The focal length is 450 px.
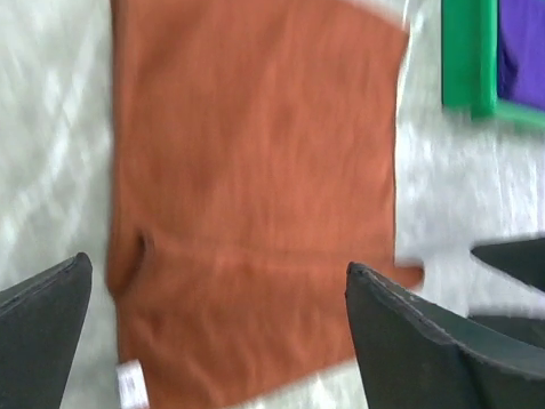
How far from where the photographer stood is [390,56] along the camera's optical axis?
0.454 metres

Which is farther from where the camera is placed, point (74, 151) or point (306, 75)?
point (306, 75)

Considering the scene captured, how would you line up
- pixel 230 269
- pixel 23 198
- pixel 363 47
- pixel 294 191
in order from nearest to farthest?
1. pixel 23 198
2. pixel 230 269
3. pixel 294 191
4. pixel 363 47

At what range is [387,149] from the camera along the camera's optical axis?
0.452 m

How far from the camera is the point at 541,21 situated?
58.6 centimetres

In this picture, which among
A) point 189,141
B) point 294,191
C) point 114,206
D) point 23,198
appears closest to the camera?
point 23,198

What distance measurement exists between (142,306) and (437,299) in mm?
373

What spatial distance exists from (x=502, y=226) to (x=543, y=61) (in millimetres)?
219

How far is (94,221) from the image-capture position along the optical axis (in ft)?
0.866

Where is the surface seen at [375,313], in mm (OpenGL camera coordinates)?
(27, -29, -120)

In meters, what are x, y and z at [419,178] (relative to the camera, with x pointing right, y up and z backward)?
(0.160, 0.028, -0.505)

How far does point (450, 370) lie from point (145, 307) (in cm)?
23.5

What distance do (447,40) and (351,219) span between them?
261 mm

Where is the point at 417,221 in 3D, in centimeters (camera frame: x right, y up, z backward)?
(15.7, -1.8, -50.2)

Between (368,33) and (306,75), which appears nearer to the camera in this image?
(306,75)

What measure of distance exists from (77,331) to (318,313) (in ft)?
0.927

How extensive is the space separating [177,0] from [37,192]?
0.154 metres

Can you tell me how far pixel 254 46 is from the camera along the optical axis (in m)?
0.336

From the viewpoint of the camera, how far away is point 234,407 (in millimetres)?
332

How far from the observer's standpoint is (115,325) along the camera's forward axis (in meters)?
0.273

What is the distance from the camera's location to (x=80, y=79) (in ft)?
0.850

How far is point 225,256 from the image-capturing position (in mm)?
326

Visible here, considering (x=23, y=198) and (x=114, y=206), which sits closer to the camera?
(x=23, y=198)
